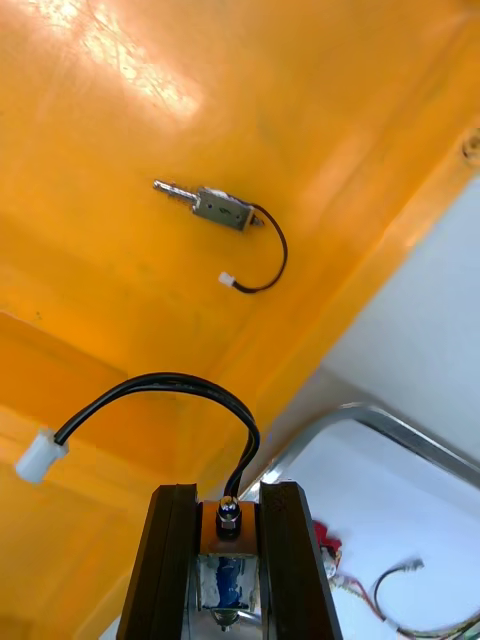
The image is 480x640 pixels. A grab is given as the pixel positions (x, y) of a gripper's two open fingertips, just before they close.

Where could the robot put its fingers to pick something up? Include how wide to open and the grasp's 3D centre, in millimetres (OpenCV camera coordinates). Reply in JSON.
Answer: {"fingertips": [[201, 236], [223, 168]], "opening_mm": 37, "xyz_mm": [-10, -58, 212]}

